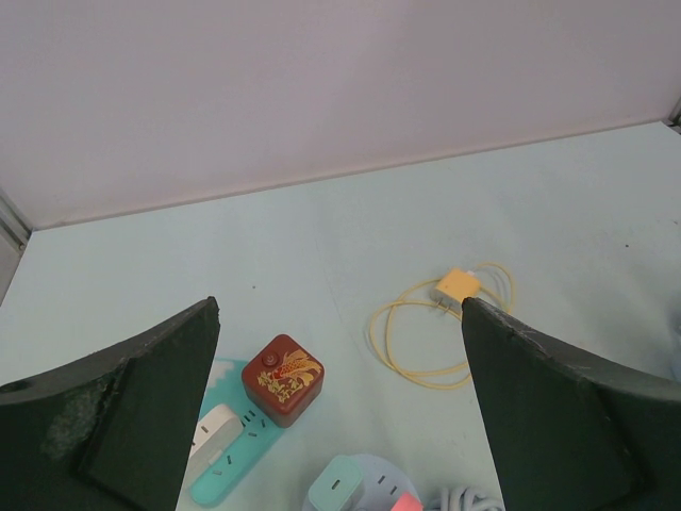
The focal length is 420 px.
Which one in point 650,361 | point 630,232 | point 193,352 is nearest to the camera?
point 193,352

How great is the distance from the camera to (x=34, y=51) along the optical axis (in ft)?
1.625

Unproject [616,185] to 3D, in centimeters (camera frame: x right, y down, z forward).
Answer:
(42.8, -11.4, 64.6)

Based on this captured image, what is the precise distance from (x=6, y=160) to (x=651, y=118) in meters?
1.089

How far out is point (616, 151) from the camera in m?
0.710

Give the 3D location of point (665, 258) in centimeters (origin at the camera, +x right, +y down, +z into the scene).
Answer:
(42.2, -0.1, 54.0)

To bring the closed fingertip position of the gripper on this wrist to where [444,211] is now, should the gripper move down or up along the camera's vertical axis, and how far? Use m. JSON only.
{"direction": "up", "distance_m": 0.089}

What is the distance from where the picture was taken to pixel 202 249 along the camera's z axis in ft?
1.951

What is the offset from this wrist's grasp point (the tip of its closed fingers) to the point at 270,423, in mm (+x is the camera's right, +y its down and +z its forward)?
(-67, 137, 240)

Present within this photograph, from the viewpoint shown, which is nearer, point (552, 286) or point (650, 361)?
point (650, 361)

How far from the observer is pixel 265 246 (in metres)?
0.591

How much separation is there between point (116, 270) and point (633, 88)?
0.901 meters

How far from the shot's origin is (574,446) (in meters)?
0.077

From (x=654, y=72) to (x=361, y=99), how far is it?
525 mm

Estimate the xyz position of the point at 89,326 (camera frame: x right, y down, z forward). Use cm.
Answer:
(-31.7, 8.4, 51.3)

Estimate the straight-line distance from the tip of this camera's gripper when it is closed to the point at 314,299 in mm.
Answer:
377

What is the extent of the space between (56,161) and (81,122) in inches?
3.03

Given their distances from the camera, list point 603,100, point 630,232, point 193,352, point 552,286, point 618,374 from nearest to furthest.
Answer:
point 618,374, point 193,352, point 552,286, point 630,232, point 603,100

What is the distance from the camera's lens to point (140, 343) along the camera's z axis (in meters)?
0.102

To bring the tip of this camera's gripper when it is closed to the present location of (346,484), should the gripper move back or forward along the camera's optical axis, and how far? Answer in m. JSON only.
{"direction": "forward", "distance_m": 0.164}

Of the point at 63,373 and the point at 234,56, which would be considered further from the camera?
the point at 234,56

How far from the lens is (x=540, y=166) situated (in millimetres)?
689

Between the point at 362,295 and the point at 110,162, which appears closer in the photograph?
the point at 362,295

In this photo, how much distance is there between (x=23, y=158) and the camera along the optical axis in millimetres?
582

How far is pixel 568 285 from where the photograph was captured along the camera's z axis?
516 mm

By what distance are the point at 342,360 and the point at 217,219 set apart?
0.312 meters

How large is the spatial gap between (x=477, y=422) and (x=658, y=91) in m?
0.719
